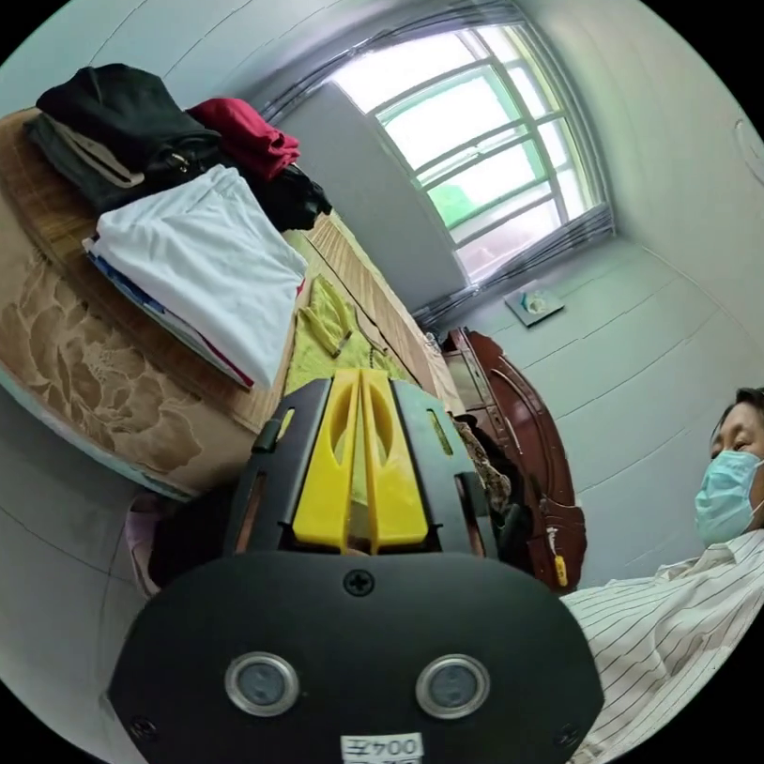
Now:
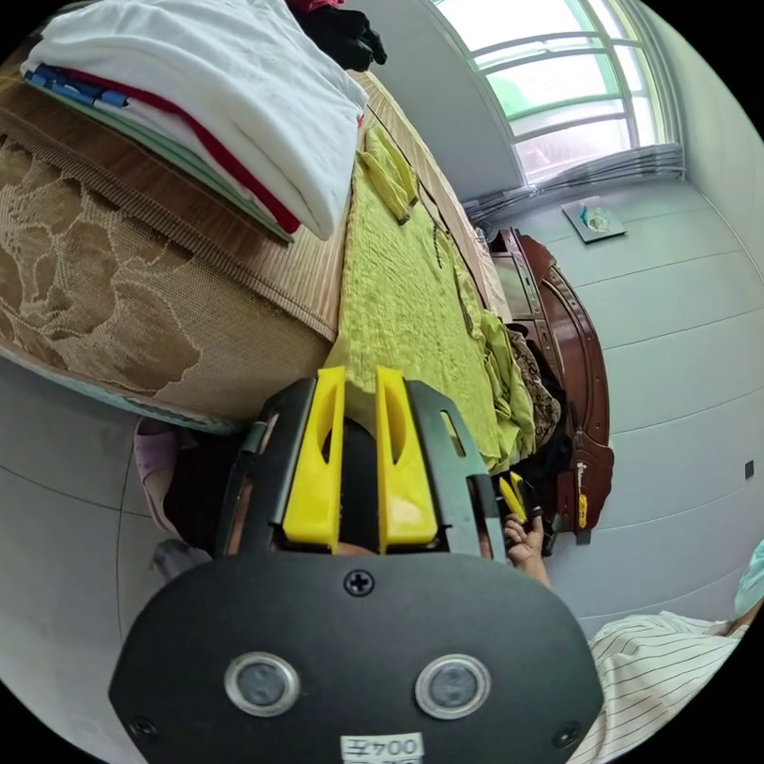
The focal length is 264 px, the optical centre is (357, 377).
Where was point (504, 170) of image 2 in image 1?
[449, 275]
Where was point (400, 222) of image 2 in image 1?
[333, 356]
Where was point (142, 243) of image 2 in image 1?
[177, 391]
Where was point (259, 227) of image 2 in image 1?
[234, 383]
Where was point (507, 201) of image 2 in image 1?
[453, 303]
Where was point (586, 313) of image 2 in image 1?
[535, 391]
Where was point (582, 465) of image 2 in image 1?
[552, 529]
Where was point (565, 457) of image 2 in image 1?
[527, 526]
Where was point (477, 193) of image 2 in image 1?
[427, 300]
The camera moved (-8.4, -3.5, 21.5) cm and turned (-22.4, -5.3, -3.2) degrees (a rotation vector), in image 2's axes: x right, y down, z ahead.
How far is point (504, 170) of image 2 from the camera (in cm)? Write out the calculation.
In image 1: (449, 275)
Lens distortion: too large to triangulate
Depth by eye ≈ 223.1 cm
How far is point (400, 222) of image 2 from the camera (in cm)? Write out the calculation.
In image 1: (333, 356)
Lens distortion: too large to triangulate
Depth by eye ≈ 52.3 cm
